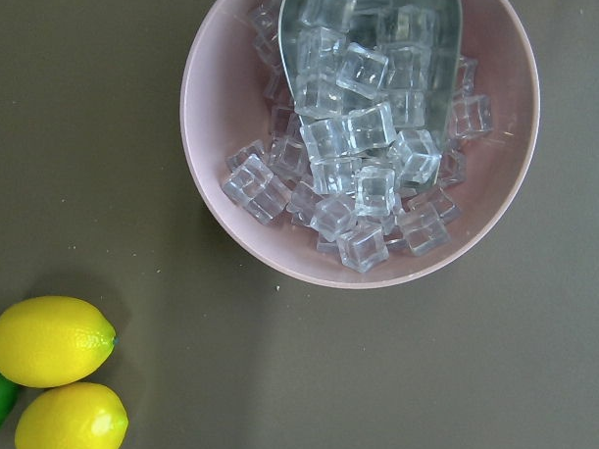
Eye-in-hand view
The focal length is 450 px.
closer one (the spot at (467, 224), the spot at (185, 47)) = The spot at (467, 224).
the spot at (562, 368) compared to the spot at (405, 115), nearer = The spot at (405, 115).
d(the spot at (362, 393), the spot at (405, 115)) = 22.5 cm.
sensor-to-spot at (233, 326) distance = 37.0 cm.
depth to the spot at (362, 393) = 36.7 cm.
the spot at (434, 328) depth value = 35.9 cm.
